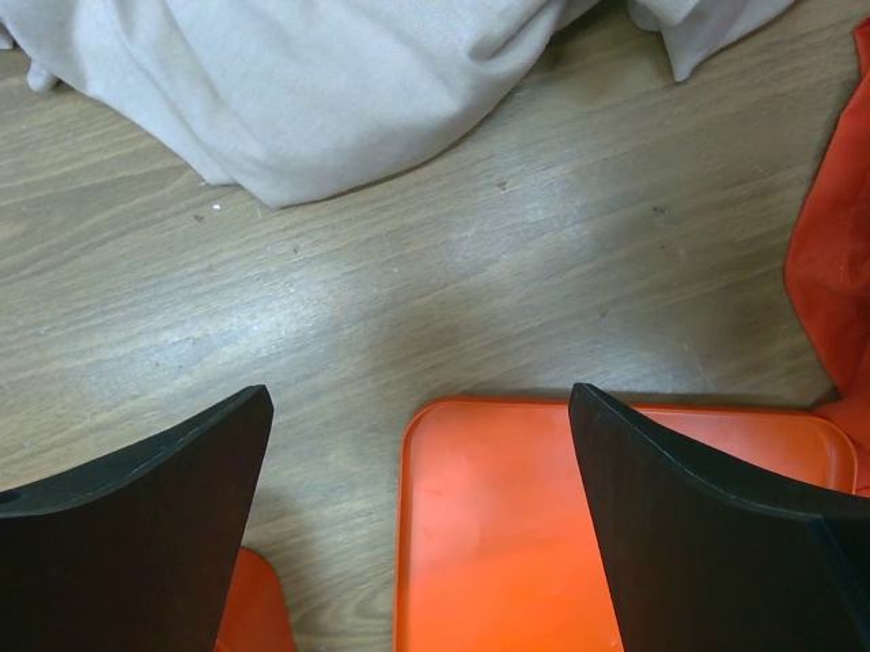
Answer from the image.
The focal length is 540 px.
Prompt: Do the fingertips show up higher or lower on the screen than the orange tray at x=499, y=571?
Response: higher

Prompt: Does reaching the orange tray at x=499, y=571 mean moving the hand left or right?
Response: right

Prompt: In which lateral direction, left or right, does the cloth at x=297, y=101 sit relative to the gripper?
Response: left

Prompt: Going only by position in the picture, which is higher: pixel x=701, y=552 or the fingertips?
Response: the fingertips

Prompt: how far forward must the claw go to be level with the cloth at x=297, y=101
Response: about 102 mm

